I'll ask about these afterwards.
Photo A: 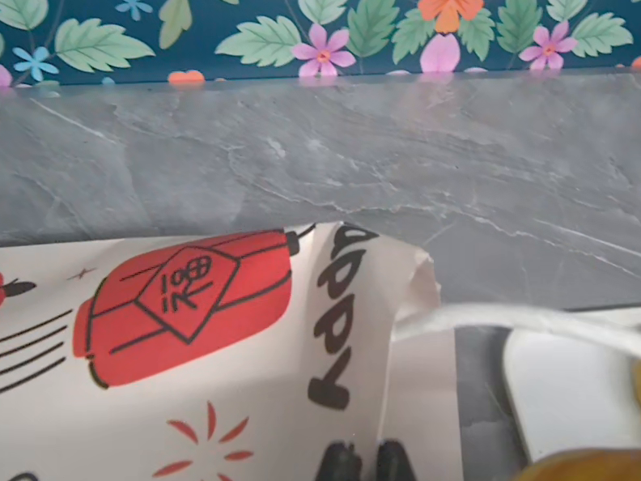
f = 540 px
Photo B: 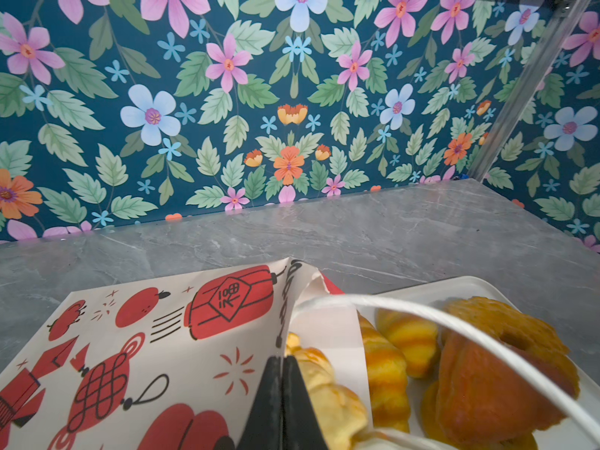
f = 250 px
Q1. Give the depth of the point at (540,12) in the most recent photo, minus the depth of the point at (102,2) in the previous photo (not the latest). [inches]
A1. 4.7 inches

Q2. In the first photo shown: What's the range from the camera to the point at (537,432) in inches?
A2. Roughly 11.9 inches

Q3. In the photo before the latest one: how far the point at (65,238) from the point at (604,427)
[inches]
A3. Roughly 13.6 inches

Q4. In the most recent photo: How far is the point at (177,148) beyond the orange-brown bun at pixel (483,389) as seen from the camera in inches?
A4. Roughly 8.0 inches

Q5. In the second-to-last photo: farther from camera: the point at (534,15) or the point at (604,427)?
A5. The point at (534,15)

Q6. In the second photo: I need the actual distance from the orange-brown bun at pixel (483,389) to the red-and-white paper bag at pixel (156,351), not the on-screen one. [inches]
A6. Roughly 10.9 inches

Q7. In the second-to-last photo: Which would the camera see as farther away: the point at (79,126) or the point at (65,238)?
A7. The point at (79,126)

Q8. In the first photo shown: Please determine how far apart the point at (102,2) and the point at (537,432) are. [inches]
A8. Roughly 17.3 inches

